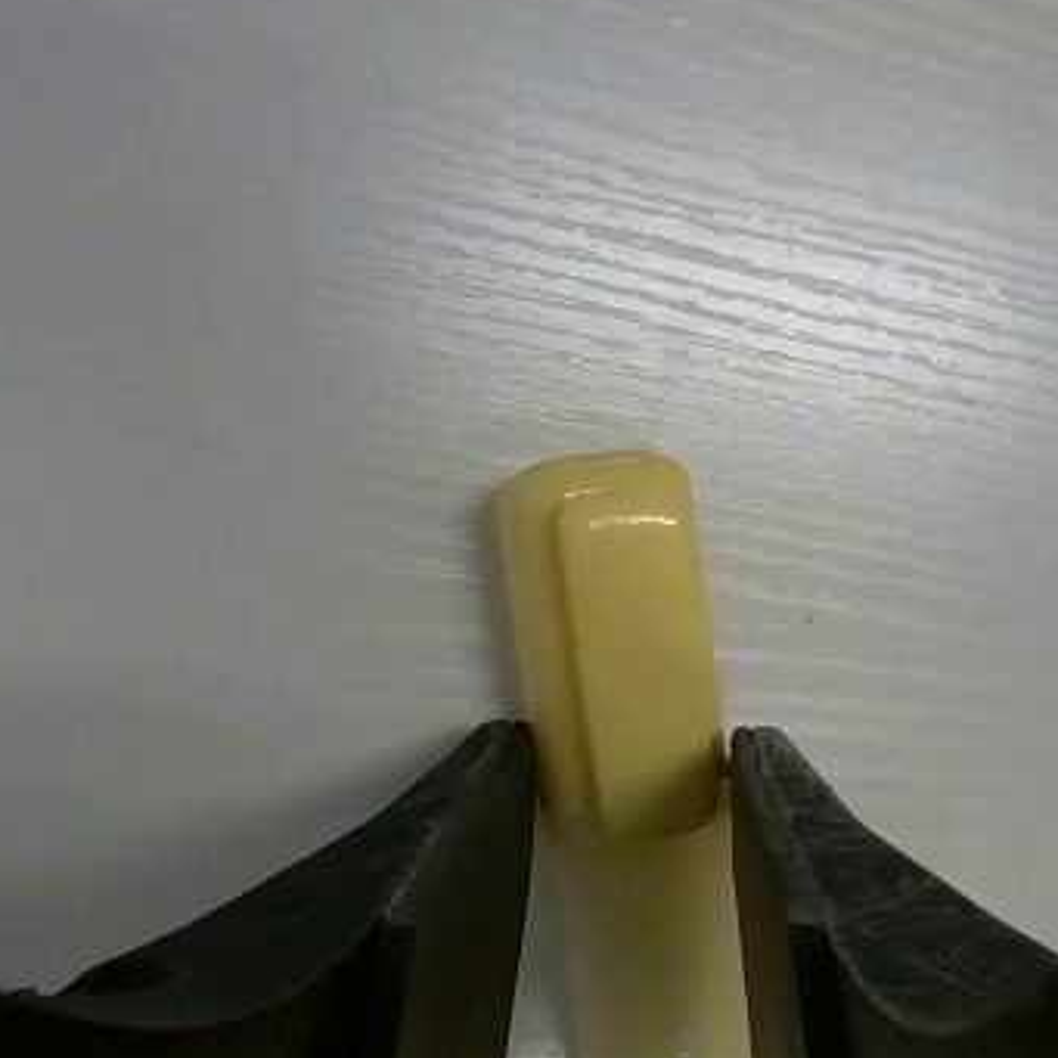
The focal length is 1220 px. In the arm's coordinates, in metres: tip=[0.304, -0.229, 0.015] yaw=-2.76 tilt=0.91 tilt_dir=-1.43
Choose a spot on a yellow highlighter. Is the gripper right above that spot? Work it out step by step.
Yellow highlighter: pixel (618, 615)
Where the gripper would land: (624, 748)
Gap right in the image ≈ -0.003 m
Gap up in the image ≈ 0.016 m
Image right, in the arm's axes = (cos(yaw), sin(yaw)) = (cos(-2.76), sin(-2.76)) = (-0.928, -0.372)
Image up, in the arm's axes = (-sin(yaw), cos(yaw)) = (0.372, -0.928)
Move = gap right · image right + gap up · image up = -0.003 · (-0.928, -0.372) + 0.016 · (0.372, -0.928) = (0.009, -0.014) m
New position = tip + move = (0.304, -0.229) + (0.009, -0.014) = (0.313, -0.243) m
Distance to move = √(0.009² + (-0.014)²) = 0.017 m
Lined up (within 0.02 m)? 0.017 < 0.02, so yes
